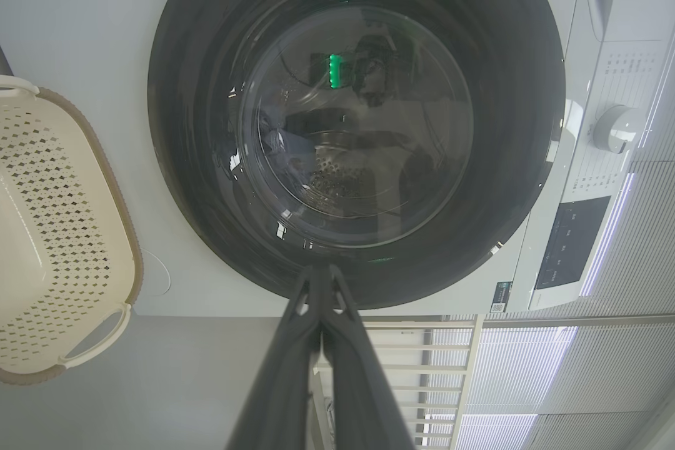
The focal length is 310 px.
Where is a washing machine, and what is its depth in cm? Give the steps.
Position in the image: (397, 139)
Opposite edges: (157, 158), (630, 158)
Size in pixels = 630 - 157 = 473 px
Physical size ~ 61.8 cm
Depth = focal length * physical size / size in pixels = 310 * 61.8 / 473 = 40.5 cm
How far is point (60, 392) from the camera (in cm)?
45.9
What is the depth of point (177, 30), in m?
0.32
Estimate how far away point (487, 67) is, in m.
0.32
